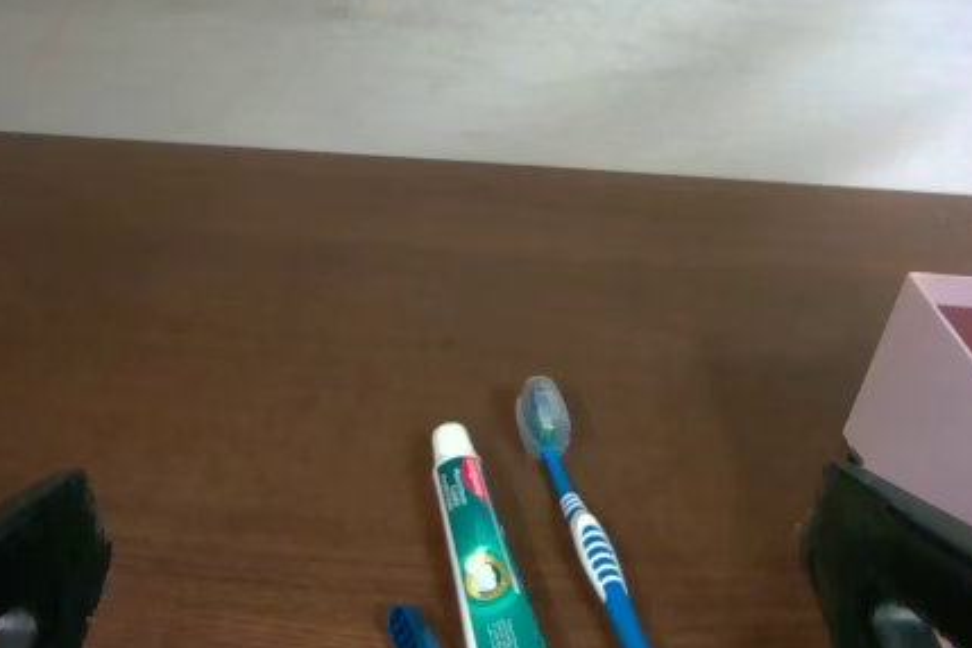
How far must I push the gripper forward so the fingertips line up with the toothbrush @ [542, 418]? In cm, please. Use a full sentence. The remaining forward travel before the fingers are even with the toothbrush @ [542, 418] is 19.1 centimeters.
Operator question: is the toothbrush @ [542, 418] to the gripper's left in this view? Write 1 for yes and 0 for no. 0
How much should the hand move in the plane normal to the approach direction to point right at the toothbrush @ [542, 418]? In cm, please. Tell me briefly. Move 3.7 centimeters right and 14.1 centimeters down.
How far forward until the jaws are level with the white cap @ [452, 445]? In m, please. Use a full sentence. Measured along the approach axis, the fingertips are short of the white cap @ [452, 445] by 0.171 meters.
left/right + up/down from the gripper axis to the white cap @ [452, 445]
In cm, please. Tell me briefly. Move 0.4 centimeters left and 13.9 centimeters down.
